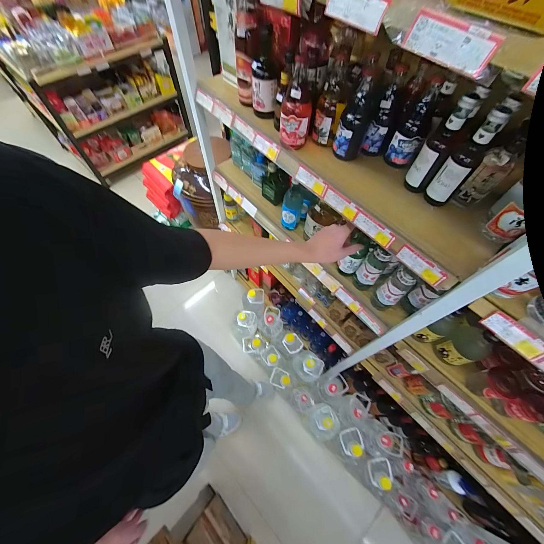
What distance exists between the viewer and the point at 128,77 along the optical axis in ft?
6.289

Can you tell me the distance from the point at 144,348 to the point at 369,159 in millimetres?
636

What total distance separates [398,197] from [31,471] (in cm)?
76.3

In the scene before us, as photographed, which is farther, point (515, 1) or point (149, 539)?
point (149, 539)

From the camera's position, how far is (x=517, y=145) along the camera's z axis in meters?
0.413

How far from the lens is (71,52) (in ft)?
5.119

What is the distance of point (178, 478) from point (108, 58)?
2383mm

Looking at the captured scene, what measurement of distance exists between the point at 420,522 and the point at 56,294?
1.532 metres

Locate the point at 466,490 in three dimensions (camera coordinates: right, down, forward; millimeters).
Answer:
(806, 907, 1030)

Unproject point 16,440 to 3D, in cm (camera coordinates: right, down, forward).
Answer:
(-33.1, 21.9, 32.2)

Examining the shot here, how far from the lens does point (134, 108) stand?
6.766 feet

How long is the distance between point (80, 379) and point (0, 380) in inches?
3.44

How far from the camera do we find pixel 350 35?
1.936 feet

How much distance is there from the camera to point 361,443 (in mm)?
1082

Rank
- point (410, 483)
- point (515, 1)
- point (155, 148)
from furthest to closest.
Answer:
point (155, 148)
point (410, 483)
point (515, 1)

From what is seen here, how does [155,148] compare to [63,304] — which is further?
[155,148]

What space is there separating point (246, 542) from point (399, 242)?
4.730 ft

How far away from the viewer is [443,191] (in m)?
0.499

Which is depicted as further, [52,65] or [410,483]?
[52,65]

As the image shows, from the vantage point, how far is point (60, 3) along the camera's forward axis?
1.718m

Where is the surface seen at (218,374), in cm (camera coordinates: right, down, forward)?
(-20.2, 38.4, 93.3)

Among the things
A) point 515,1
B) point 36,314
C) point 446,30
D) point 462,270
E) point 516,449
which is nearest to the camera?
point 515,1

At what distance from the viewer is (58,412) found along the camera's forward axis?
35.4 centimetres
